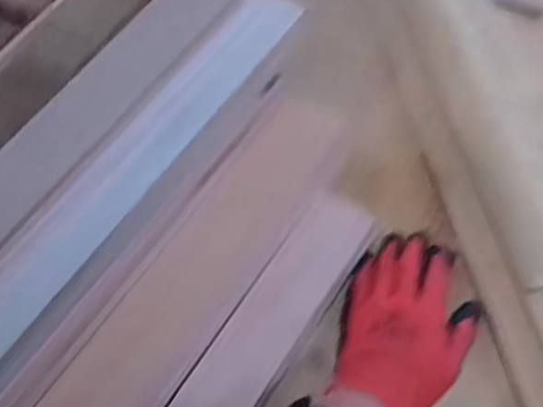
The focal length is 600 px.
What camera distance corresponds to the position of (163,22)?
50.1 centimetres

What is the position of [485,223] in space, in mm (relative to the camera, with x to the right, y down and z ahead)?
(202, 19, 551)

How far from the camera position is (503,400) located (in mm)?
496

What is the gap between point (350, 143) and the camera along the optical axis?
23.02 inches

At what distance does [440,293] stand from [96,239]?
294 millimetres

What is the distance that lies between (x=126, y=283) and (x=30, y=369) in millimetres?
91

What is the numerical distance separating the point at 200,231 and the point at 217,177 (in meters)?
0.049

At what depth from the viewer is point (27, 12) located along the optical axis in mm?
1078

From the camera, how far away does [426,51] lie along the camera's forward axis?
0.622 metres

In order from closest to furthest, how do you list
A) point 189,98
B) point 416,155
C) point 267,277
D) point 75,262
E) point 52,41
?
point 75,262 → point 189,98 → point 267,277 → point 416,155 → point 52,41

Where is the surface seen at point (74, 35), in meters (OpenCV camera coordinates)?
(-0.326, -0.280, 1.015)

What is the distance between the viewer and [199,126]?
475mm

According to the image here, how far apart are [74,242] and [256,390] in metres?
0.195

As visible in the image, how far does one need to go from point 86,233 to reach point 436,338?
0.965 feet

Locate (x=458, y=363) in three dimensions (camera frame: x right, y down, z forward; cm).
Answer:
(16.1, 13.6, 50.3)

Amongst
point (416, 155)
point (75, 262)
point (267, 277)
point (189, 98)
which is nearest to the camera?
point (75, 262)

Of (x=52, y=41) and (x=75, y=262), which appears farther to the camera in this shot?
(x=52, y=41)

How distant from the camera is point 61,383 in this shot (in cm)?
46.5

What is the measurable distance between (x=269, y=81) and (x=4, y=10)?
749mm

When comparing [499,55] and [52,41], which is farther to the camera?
[52,41]

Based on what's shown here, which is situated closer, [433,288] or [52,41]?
[433,288]

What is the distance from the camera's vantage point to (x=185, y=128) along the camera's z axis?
1.550 ft

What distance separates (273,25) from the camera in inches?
19.71
